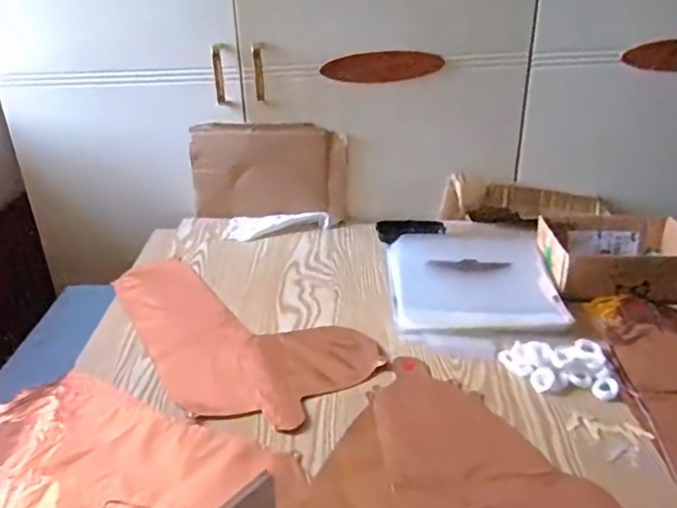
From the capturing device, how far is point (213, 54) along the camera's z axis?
0.917m

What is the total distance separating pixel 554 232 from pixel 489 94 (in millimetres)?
277

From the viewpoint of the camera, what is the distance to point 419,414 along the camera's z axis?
658mm

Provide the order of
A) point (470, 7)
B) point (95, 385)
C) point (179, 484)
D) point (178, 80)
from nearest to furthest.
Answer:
point (179, 484), point (95, 385), point (470, 7), point (178, 80)

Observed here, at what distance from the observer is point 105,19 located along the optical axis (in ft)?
3.281

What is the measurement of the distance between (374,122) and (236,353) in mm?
506

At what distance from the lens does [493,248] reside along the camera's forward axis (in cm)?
94.1

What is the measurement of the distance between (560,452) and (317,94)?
2.172ft

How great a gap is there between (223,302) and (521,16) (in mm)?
659

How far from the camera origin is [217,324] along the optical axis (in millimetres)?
795

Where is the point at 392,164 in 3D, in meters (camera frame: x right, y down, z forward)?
(0.099, -0.167, 1.056)

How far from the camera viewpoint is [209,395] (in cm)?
66.9

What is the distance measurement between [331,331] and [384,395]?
131 mm

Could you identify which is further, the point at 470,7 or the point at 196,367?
the point at 470,7

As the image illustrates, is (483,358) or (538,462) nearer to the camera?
(538,462)

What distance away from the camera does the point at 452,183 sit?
3.375 feet

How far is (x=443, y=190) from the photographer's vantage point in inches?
42.34

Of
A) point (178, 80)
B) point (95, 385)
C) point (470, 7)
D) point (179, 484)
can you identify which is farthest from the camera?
point (178, 80)

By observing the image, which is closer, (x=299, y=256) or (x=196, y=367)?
(x=196, y=367)

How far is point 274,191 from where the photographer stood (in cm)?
102.0

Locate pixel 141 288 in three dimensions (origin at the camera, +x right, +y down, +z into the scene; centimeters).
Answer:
(-30.9, 5.4, 85.9)

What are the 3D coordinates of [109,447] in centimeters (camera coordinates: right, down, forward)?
(-25.1, 21.1, 60.7)

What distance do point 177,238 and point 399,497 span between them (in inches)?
24.62
